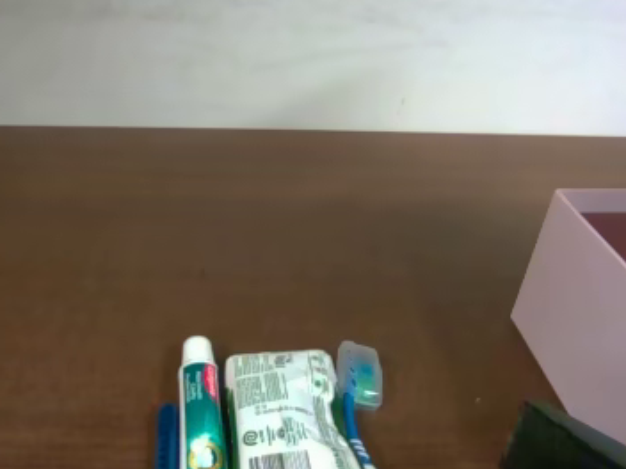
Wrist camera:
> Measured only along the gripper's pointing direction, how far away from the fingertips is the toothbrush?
17.2 cm.
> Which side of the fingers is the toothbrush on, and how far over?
Right 6.8 cm.
